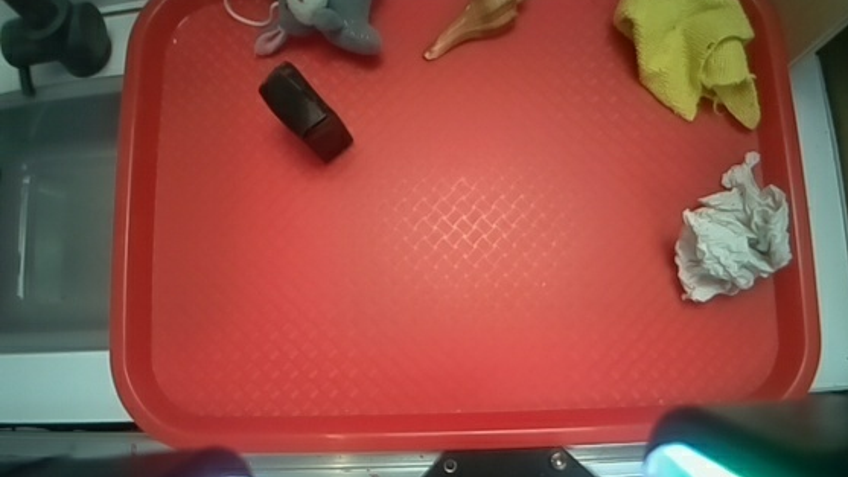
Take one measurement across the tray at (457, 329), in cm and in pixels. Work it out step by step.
Actual size ≈ 41.1 cm
Opposite edges: (116, 206), (804, 193)
Size in pixels = √((804 - 116)² + (206 - 193)²) = 688 px
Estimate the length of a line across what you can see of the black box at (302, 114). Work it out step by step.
Actual size ≈ 2.5 cm
Opposite edges: (288, 128), (321, 99)
Size in pixels = √((321 - 288)² + (128 - 99)²) = 44 px
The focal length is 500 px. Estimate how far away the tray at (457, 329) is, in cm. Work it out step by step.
Distance from the camera = focal length × actual size / size in pixels = 500 × 41.1 / 688 = 29.9 cm
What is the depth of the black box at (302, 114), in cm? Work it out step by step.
Distance from the camera = focal length × actual size / size in pixels = 500 × 2.5 / 44 = 28.4 cm
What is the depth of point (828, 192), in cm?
31.1
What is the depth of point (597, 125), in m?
0.308
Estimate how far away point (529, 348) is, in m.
0.295
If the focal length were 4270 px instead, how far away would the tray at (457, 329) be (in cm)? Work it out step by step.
Distance from the camera = focal length × actual size / size in pixels = 4270 × 41.1 / 688 = 255.1 cm
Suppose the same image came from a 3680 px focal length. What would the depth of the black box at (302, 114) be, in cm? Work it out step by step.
Distance from the camera = focal length × actual size / size in pixels = 3680 × 2.5 / 44 = 209.1 cm
